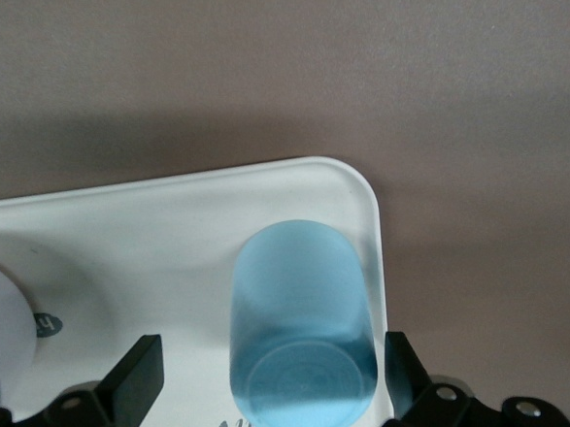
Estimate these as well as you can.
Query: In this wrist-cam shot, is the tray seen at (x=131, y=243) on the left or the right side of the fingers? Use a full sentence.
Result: In the photo, the tray seen at (x=131, y=243) is found to the left of the gripper.
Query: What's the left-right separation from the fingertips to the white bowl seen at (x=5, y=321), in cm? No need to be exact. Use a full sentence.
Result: The lateral offset of the white bowl seen at (x=5, y=321) from the gripper fingertips is 14 cm to the left.
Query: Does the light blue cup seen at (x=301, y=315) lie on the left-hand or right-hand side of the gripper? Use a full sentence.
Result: To grasp the light blue cup seen at (x=301, y=315), the jaws have to slide right.
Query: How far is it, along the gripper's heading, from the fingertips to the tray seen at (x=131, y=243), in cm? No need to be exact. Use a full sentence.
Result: Projected onto the approach axis, the distance from the fingertips to the tray seen at (x=131, y=243) comes to 5 cm.
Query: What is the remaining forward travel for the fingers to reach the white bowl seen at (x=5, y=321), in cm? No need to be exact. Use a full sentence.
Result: For the fingertips to be even with the white bowl seen at (x=5, y=321), the arm must advance 2 cm.
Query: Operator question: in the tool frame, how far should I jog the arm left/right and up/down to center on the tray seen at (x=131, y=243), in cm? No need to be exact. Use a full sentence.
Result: The sideways and vertical offset from the gripper's axis to the tray seen at (x=131, y=243) is 8 cm to the left and 3 cm up.
